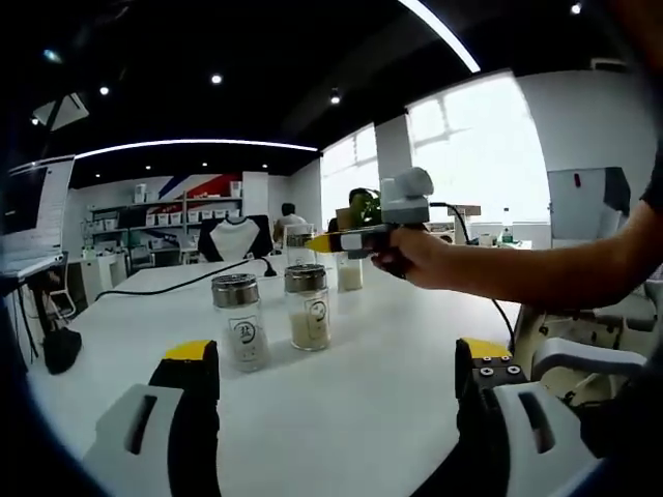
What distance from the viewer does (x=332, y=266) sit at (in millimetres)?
778

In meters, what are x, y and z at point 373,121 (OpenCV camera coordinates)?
(0.565, -2.035, 3.076)

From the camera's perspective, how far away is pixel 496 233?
1.902 meters

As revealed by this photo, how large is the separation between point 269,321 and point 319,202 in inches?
174.18

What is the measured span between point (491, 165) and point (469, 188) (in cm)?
40.3

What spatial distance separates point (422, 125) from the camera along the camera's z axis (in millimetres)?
2478

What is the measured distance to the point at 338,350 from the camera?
0.703 ft

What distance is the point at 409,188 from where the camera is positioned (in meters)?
0.252

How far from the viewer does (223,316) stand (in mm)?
164

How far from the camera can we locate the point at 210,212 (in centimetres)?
430.3

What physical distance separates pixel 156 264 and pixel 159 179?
2.020m

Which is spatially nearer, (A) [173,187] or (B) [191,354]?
(B) [191,354]

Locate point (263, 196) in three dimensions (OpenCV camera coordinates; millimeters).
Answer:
(-1856, -1267, 5071)

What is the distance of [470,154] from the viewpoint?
2020 mm

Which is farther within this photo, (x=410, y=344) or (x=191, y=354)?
(x=410, y=344)

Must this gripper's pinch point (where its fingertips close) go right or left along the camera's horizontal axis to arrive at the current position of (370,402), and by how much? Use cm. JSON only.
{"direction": "right", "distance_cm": 2.6}

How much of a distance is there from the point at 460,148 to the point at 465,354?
274.8cm

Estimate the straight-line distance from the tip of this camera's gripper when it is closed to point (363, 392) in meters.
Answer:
0.070

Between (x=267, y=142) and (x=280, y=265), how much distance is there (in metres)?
3.410

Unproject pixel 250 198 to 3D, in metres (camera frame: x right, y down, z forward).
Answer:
(-2.137, -1.187, 4.871)

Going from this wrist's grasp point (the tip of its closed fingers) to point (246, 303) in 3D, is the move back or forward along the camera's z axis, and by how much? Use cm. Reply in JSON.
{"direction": "forward", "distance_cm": 4.7}

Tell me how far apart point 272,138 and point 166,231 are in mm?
3128

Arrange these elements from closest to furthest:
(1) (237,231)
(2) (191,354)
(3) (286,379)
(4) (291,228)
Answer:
1. (2) (191,354)
2. (3) (286,379)
3. (1) (237,231)
4. (4) (291,228)

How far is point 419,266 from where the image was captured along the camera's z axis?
25.5 centimetres

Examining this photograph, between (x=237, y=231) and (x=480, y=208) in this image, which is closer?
(x=237, y=231)

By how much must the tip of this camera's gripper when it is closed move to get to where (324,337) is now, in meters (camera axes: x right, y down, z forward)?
(-0.012, 0.046, 0.095)

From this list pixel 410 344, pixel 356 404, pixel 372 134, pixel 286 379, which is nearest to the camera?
pixel 356 404
